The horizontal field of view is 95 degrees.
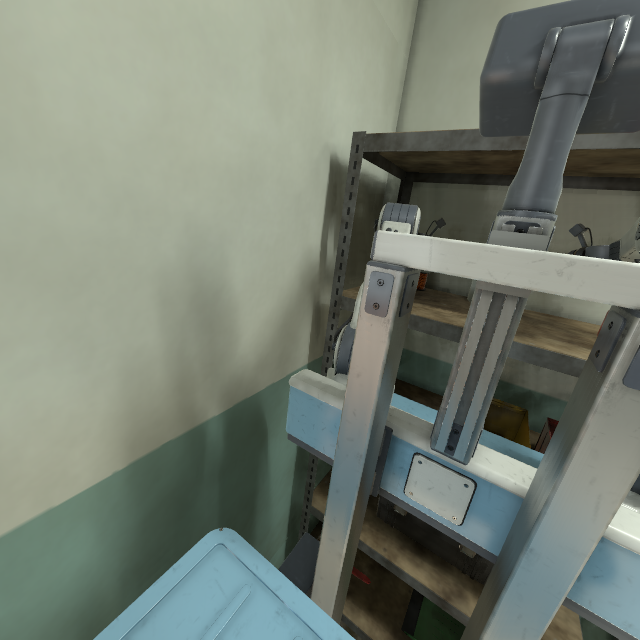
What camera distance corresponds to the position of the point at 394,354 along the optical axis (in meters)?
0.33

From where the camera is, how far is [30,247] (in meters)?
0.36

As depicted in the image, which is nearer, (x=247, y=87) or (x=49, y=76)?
(x=49, y=76)

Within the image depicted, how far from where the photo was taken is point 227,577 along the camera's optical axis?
36.6cm

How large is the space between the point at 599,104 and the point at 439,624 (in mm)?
1703

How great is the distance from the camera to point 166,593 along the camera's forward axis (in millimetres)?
342

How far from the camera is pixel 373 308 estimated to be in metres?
0.30

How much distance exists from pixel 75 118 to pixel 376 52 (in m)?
0.88

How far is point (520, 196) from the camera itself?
0.28 m

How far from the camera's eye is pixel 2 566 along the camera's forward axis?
0.43m

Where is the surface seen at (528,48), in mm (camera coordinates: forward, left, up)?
(267, -189, 246)

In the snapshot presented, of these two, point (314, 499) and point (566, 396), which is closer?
point (566, 396)

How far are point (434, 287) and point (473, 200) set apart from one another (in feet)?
1.08

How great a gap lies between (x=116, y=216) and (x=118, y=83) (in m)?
0.17

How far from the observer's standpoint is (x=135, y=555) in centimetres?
63.1

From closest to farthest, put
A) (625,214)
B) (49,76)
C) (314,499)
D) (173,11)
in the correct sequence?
1. (49,76)
2. (173,11)
3. (625,214)
4. (314,499)

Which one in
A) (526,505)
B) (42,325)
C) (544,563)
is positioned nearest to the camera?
(544,563)

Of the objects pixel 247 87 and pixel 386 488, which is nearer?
pixel 386 488

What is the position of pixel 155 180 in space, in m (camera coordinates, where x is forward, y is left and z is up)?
(0.463, 0.259, 0.220)

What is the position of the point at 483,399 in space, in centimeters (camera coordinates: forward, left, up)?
(32.0, -17.8, -8.7)

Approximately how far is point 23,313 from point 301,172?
61.3 centimetres

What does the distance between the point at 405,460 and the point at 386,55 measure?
115.0cm

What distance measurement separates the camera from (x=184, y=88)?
46.2cm
